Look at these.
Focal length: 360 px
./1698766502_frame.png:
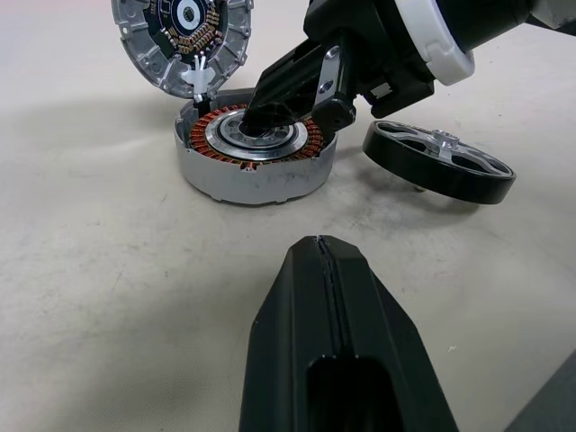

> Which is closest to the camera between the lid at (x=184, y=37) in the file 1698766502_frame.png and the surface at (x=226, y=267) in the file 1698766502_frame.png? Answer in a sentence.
Of the lid at (x=184, y=37) in the file 1698766502_frame.png and the surface at (x=226, y=267) in the file 1698766502_frame.png, the camera is closer to the surface at (x=226, y=267) in the file 1698766502_frame.png.
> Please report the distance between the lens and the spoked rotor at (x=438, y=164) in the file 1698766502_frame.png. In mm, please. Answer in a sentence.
Looking through the camera, the spoked rotor at (x=438, y=164) in the file 1698766502_frame.png is about 166 mm away.
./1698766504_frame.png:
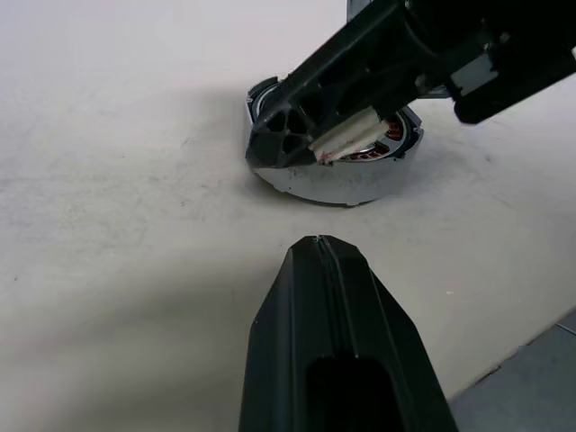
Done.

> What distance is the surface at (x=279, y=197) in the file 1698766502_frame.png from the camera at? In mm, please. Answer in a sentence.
Seen from the camera, the surface at (x=279, y=197) in the file 1698766502_frame.png lies at a depth of 186 mm.
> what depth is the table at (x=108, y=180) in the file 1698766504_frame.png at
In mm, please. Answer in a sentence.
From where the picture was taken, the table at (x=108, y=180) in the file 1698766504_frame.png is about 165 mm away.
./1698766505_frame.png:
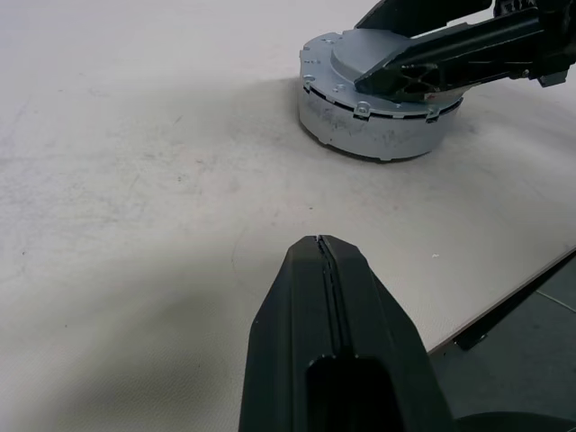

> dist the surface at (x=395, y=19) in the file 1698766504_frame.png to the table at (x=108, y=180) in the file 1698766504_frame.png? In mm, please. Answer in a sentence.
The straight-line distance between the surface at (x=395, y=19) in the file 1698766504_frame.png and the table at (x=108, y=180) in the file 1698766504_frame.png is 137 mm.
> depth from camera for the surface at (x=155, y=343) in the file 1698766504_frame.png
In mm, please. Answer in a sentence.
The camera sees the surface at (x=155, y=343) in the file 1698766504_frame.png at a depth of 113 mm.
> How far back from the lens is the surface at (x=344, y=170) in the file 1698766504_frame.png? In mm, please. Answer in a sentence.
The surface at (x=344, y=170) in the file 1698766504_frame.png sits 156 mm from the camera.
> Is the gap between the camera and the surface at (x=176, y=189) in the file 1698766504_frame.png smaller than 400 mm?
Yep
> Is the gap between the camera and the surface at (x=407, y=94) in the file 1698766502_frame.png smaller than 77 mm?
Nope
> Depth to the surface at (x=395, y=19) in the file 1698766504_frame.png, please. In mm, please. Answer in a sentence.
Measured from the camera, the surface at (x=395, y=19) in the file 1698766504_frame.png is 99 mm away.
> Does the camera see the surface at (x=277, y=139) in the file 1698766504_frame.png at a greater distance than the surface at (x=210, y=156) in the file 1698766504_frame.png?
Nope
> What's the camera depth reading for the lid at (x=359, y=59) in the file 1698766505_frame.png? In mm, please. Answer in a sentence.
From where the picture was taken, the lid at (x=359, y=59) in the file 1698766505_frame.png is about 191 mm away.
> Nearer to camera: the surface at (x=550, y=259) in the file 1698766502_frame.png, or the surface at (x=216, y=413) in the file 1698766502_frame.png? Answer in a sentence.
When the surface at (x=550, y=259) in the file 1698766502_frame.png and the surface at (x=216, y=413) in the file 1698766502_frame.png are compared by distance to the camera, the closer is the surface at (x=216, y=413) in the file 1698766502_frame.png.
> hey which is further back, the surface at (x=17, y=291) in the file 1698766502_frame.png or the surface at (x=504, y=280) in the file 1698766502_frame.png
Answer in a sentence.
Given the surface at (x=17, y=291) in the file 1698766502_frame.png and the surface at (x=504, y=280) in the file 1698766502_frame.png, the farther one from the lens is the surface at (x=504, y=280) in the file 1698766502_frame.png.
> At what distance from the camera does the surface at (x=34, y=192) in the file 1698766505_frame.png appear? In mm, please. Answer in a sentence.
The surface at (x=34, y=192) in the file 1698766505_frame.png is at a depth of 163 mm.
